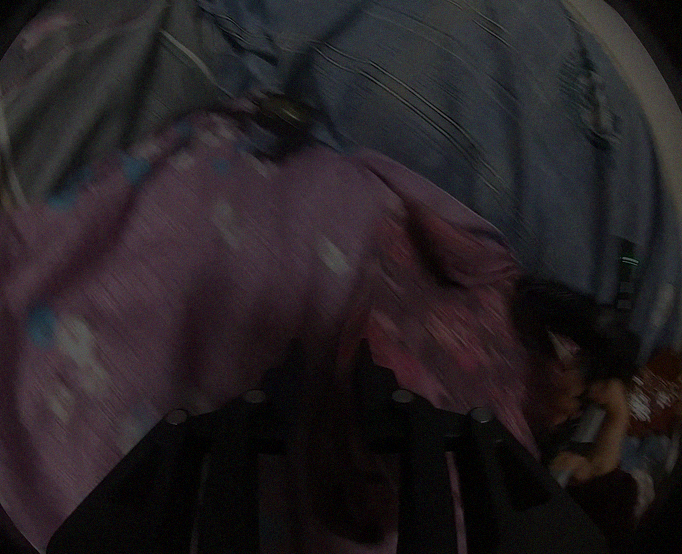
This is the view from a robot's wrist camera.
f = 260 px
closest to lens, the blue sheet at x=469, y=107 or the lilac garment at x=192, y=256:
the lilac garment
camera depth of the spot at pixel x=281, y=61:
20 cm
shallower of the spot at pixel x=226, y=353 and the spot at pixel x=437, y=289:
the spot at pixel x=226, y=353
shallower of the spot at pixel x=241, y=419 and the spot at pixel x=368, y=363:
the spot at pixel x=241, y=419
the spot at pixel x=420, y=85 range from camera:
20 cm
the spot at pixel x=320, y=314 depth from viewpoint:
14 cm
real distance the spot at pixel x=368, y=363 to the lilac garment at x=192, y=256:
10 cm
